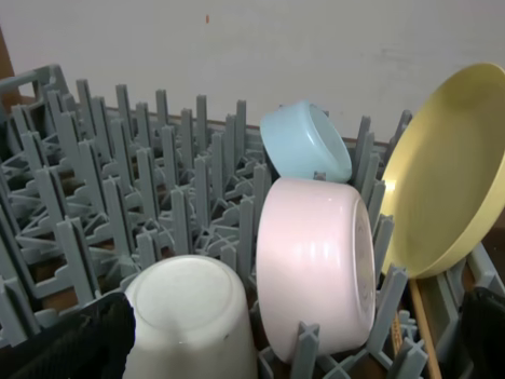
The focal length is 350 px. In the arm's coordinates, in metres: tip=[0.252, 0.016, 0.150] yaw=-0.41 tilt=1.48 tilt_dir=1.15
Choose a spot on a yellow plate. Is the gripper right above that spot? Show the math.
Yellow plate: pixel (453, 174)
Where the gripper would land: below the image
Error right in the image ~ 0.140 m
Error up in the image ~ 0.188 m
Image right, in the arm's axes = (cos(yaw), sin(yaw)) = (cos(-0.41), sin(-0.41)) = (0.917, -0.399)
Image up, in the arm's axes = (-sin(yaw), cos(yaw)) = (0.399, 0.917)
Move = error right * image right + error up * image up = 0.140 * (0.917, -0.399) + 0.188 * (0.399, 0.917) = (0.203, 0.117) m
Goal = tip + move = (0.252, 0.016) + (0.203, 0.117) = (0.455, 0.133) m
Distance to move = sqrt(0.203**2 + 0.117**2) = 0.234 m
Lined up (within 0.02 m)? 0.234 >= 0.02, so no
